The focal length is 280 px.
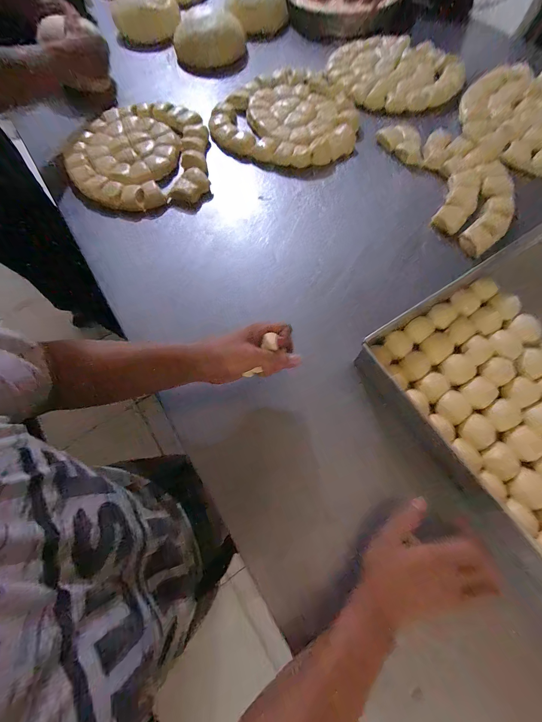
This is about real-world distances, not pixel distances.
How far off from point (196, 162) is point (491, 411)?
668 mm

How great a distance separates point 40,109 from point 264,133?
479 mm

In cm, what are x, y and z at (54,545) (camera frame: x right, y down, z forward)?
(-12.9, 11.0, 16.7)

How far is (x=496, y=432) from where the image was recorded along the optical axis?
1.161 feet

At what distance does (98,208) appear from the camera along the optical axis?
54.0 centimetres

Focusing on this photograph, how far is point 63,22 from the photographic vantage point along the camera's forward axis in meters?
0.595

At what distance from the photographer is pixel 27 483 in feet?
0.564

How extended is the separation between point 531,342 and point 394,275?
8.66 inches

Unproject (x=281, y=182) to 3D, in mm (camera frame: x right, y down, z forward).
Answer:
(20, -351, 552)

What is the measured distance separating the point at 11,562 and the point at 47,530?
0.023 m

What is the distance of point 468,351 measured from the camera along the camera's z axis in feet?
1.280

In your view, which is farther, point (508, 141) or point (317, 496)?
point (508, 141)

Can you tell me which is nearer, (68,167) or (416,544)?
(416,544)

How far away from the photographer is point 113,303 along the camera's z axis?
59.7 cm

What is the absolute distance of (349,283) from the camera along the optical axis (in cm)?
51.6

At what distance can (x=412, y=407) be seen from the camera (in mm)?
379

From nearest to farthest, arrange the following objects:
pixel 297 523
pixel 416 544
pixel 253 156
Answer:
1. pixel 416 544
2. pixel 297 523
3. pixel 253 156

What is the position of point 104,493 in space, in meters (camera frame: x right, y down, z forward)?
(-0.132, 0.105, 0.222)

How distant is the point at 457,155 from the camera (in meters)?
0.537

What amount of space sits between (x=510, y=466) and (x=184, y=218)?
636 millimetres

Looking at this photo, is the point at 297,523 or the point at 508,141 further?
the point at 508,141

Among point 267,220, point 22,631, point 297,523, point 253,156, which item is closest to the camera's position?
point 22,631

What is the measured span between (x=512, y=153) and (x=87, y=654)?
0.876m
